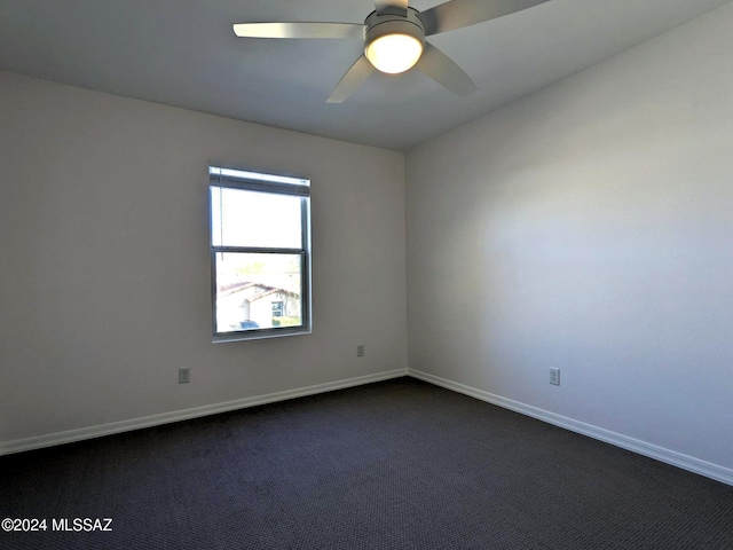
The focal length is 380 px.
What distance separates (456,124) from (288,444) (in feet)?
9.88

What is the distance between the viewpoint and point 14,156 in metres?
2.50

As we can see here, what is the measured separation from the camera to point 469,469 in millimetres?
2207

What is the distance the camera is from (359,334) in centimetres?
395

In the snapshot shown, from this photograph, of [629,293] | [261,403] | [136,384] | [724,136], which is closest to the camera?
[724,136]

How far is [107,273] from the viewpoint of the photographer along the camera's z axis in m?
2.77

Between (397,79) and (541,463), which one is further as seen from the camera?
(397,79)

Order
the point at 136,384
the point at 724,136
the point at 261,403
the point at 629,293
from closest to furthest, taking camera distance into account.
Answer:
the point at 724,136 < the point at 629,293 < the point at 136,384 < the point at 261,403

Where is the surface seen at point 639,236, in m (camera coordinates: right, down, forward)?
(1.69, -0.24, 2.36)

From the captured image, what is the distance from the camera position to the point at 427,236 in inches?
157

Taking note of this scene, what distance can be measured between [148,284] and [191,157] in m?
1.07

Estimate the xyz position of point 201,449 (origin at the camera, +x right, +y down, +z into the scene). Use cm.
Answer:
(-108, 114, 249)

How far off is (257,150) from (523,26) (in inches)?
88.7

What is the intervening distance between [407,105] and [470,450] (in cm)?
259

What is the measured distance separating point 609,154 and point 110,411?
3.90 m

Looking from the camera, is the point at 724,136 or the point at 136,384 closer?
the point at 724,136

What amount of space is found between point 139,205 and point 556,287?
10.4 feet

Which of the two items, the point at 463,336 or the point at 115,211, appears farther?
the point at 463,336

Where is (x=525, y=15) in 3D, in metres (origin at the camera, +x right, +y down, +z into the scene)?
(0.85, -1.39, 2.05)

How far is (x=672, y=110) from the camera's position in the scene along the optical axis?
2.22 metres

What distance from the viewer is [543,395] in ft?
9.52

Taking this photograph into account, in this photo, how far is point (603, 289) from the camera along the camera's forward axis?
2.54m

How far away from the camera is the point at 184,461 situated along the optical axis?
7.67 feet
